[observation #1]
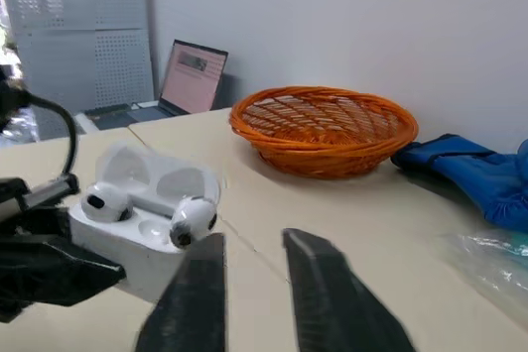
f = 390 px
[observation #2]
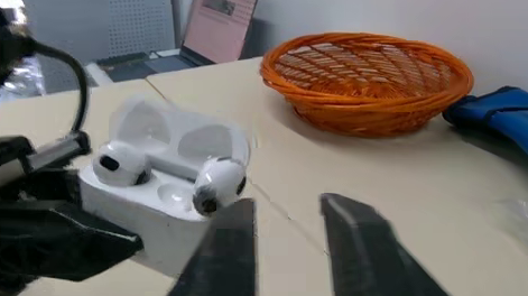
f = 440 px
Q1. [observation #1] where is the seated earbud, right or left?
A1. Left

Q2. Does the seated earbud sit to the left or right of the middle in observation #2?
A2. Left

